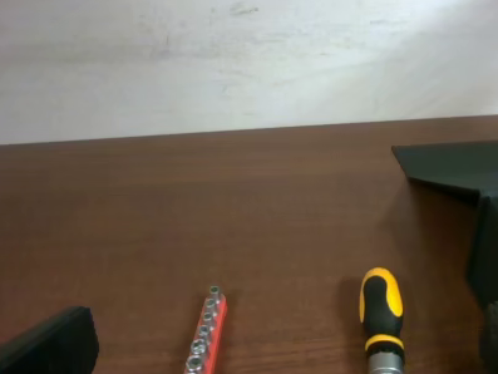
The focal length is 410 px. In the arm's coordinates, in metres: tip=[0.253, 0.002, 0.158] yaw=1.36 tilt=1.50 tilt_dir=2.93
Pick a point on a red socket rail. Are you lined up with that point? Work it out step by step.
Red socket rail: pixel (202, 344)
Going straight down, the gripper lands: below the picture
Gap right in the picture ≈ -0.064 m
Gap up in the picture ≈ 0.113 m
Picture right, in the arm's axes = (cos(yaw), sin(yaw)) = (cos(1.36), sin(1.36)) = (0.209, 0.978)
Picture up, in the arm's axes = (-sin(yaw), cos(yaw)) = (-0.978, 0.209)
Move = gap right × picture right + gap up × picture up = -0.064 × (0.209, 0.978) + 0.113 × (-0.978, 0.209) = (-0.124, -0.039) m
Goal = tip + move = (0.253, 0.002) + (-0.124, -0.039) = (0.129, -0.037) m
Distance to move = √((-0.124)² + (-0.039)²) = 0.130 m
Lined up (within 0.02 m)? 0.130 ≥ 0.02, so no
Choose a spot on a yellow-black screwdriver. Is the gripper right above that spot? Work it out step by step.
Yellow-black screwdriver: pixel (381, 319)
Going straight down, the gripper lands: below the picture
Gap right in the picture ≈ 0.056 m
Gap up in the picture ≈ 0.125 m
Picture right, in the arm's axes = (cos(yaw), sin(yaw)) = (cos(1.36), sin(1.36)) = (0.209, 0.978)
Picture up, in the arm's axes = (-sin(yaw), cos(yaw)) = (-0.978, 0.209)
Move = gap right × picture right + gap up × picture up = 0.056 × (0.209, 0.978) + 0.125 × (-0.978, 0.209) = (-0.111, 0.081) m
Goal = tip + move = (0.253, 0.002) + (-0.111, 0.081) = (0.142, 0.083) m
Distance to move = √((-0.111)² + 0.081²) = 0.137 m
Lined up (within 0.02 m)? 0.137 ≥ 0.02, so no
